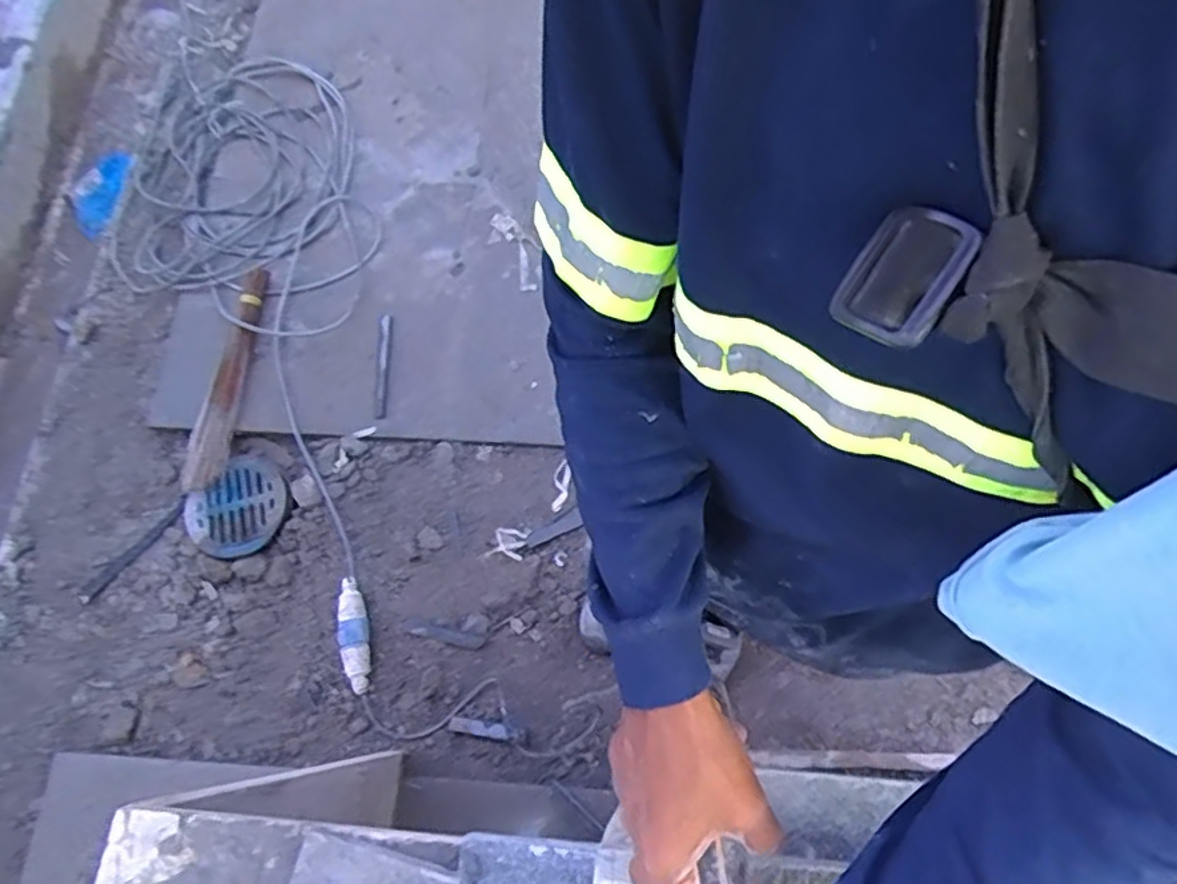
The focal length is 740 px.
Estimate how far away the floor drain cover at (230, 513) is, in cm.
140.4
